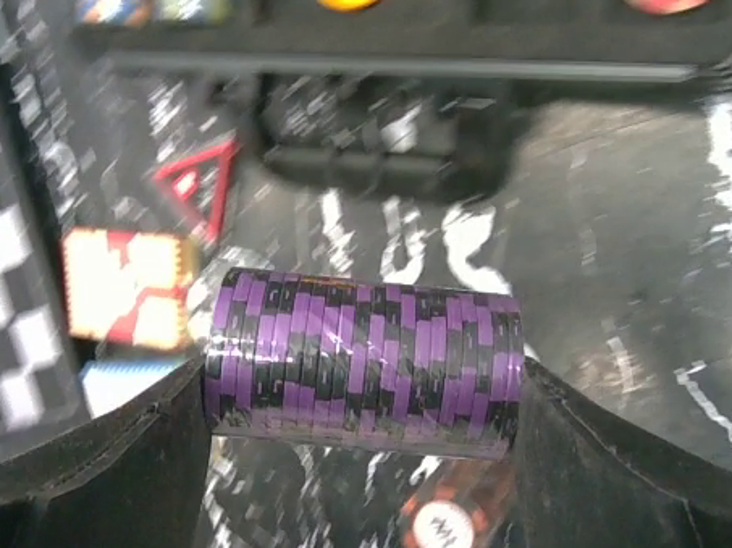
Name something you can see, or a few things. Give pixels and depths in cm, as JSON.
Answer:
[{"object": "black rectangular hard case", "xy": [498, 33], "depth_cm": 24.8}]

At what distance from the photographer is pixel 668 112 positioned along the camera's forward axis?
0.274 m

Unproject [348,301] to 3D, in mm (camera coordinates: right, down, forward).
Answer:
(-4, 6, 142)

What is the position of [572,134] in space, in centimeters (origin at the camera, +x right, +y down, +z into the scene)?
(9.5, -6.4, 29.2)

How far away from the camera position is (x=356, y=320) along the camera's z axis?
0.138 meters

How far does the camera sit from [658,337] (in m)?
0.287

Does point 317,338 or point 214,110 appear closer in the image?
point 317,338

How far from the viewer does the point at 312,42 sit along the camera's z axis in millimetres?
283

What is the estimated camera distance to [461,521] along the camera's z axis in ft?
0.879

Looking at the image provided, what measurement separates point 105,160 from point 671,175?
0.334m

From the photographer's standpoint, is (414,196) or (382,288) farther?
(414,196)

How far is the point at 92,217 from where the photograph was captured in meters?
0.425

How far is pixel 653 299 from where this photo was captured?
286 mm

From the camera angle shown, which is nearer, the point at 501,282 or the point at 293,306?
the point at 293,306

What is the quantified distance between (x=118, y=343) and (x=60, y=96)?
16.9 centimetres

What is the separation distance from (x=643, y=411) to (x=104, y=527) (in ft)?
0.883

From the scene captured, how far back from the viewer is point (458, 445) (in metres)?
0.143

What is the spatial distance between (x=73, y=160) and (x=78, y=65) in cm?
6.2
